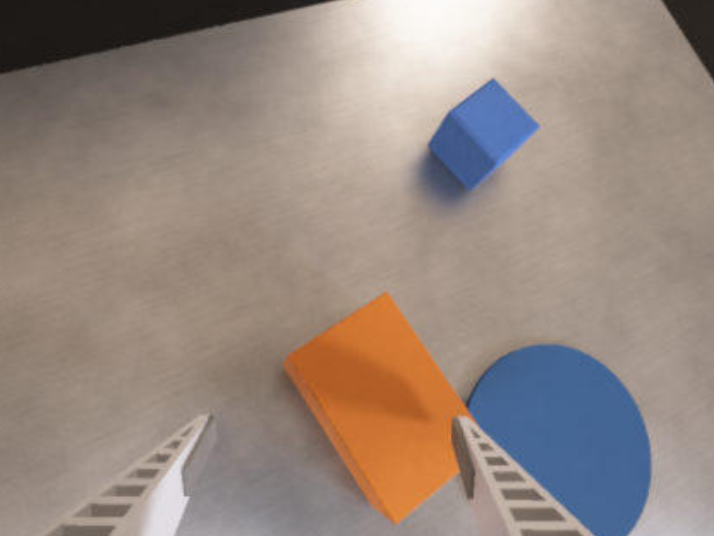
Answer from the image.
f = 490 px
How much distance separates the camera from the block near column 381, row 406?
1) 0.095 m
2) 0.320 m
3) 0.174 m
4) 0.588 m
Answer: 3
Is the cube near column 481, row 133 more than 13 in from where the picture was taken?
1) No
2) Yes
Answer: 1
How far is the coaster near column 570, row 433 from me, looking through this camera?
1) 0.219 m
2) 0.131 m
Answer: 1
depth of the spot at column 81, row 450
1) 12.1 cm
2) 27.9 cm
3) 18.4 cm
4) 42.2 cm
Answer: 3
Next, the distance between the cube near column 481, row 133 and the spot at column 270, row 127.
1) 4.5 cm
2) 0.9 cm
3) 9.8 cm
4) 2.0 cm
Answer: 3
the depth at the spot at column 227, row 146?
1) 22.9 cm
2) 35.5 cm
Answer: 1
